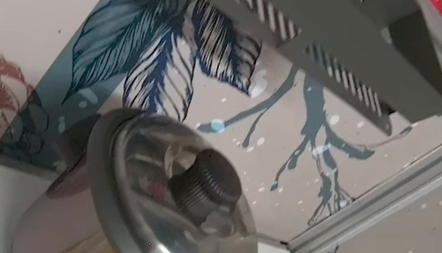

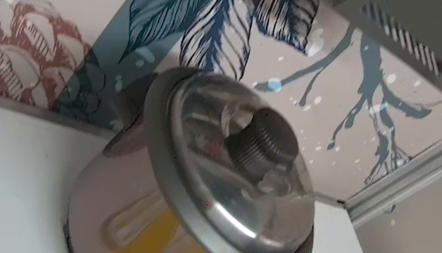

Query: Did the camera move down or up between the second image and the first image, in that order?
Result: up
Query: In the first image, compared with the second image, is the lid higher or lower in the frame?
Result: lower
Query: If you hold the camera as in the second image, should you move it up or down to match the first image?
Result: up
